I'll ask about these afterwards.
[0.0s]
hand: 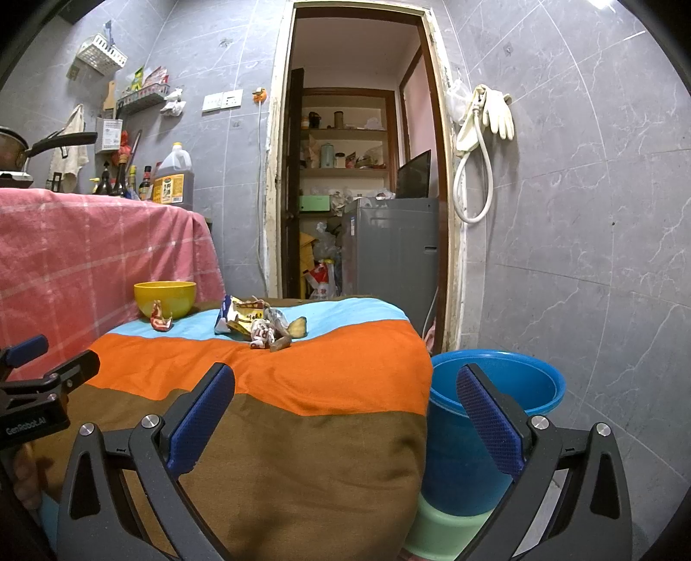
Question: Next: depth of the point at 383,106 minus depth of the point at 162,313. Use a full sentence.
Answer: The difference in camera distance, the point at 383,106 minus the point at 162,313, is 1641mm.

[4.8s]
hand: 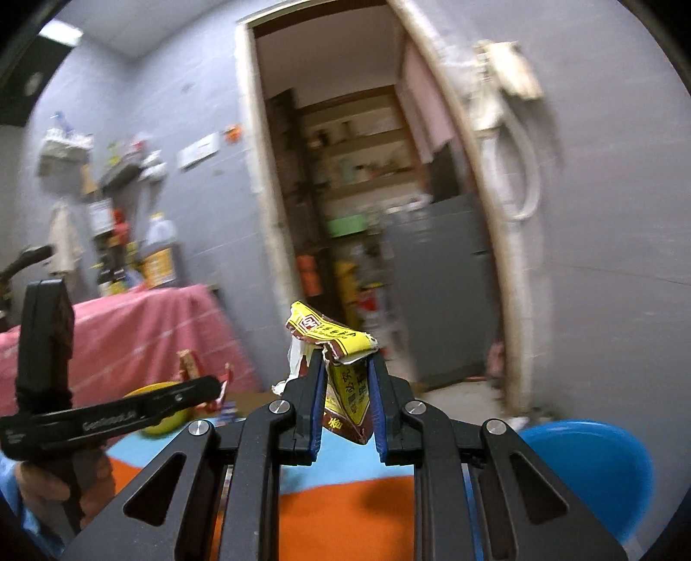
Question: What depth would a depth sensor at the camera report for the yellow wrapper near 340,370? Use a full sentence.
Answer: From where the picture was taken, the yellow wrapper near 340,370 is about 114mm away.

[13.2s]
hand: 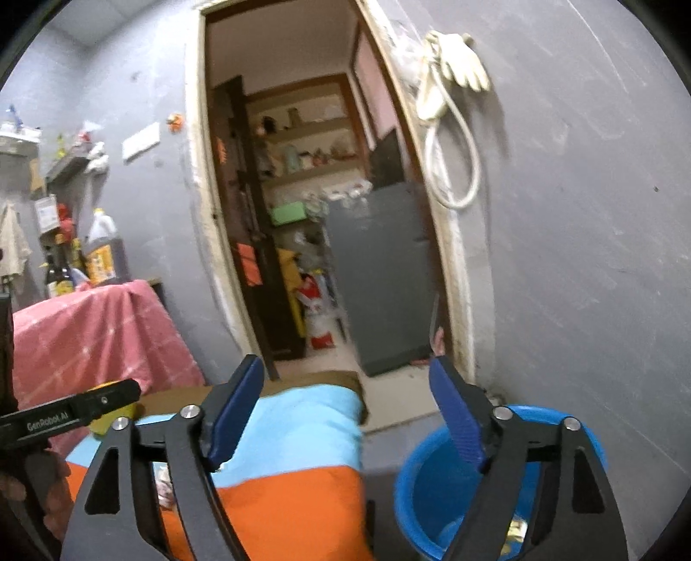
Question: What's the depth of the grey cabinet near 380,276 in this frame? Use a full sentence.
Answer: The grey cabinet near 380,276 appears at a camera distance of 1175mm.

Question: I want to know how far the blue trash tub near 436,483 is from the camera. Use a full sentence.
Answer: The estimated depth of the blue trash tub near 436,483 from the camera is 315mm.

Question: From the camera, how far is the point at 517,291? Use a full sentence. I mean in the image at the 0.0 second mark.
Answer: The point at 517,291 is at a depth of 767mm.

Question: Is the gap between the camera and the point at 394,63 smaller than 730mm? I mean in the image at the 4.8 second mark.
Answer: no

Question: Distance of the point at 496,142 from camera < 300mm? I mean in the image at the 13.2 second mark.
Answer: no

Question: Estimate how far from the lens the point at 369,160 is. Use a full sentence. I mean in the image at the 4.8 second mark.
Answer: Measured from the camera, the point at 369,160 is 1976mm away.

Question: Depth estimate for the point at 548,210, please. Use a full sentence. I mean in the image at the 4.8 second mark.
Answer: The point at 548,210 has a depth from the camera of 582mm.

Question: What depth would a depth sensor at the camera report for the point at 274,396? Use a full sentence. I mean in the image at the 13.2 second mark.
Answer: The estimated depth of the point at 274,396 from the camera is 341mm.

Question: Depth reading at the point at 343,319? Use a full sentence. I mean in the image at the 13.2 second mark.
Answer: From the lens, the point at 343,319 is about 1554mm away.

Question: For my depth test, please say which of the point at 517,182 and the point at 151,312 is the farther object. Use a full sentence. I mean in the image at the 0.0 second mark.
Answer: Of the pair the point at 517,182 and the point at 151,312, the one farther out is the point at 517,182.

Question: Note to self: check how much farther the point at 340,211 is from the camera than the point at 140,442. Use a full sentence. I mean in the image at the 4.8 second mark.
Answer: With the point at 140,442 set to zero depth, the point at 340,211 sits at 1747mm.

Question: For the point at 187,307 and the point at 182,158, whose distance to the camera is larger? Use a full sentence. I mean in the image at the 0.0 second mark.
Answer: Of the point at 187,307 and the point at 182,158, the more remote from the camera is the point at 182,158.

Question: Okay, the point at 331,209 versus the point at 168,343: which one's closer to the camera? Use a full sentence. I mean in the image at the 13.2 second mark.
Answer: When the point at 331,209 and the point at 168,343 are compared by distance to the camera, the closer is the point at 168,343.

